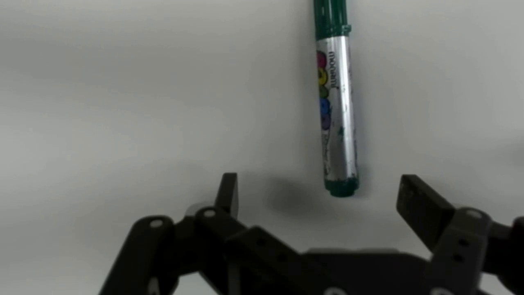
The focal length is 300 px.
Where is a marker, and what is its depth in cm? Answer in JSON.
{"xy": [332, 27], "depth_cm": 15.2}
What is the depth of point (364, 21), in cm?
16.4
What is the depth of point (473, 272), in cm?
8.0
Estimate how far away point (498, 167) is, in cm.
17.4
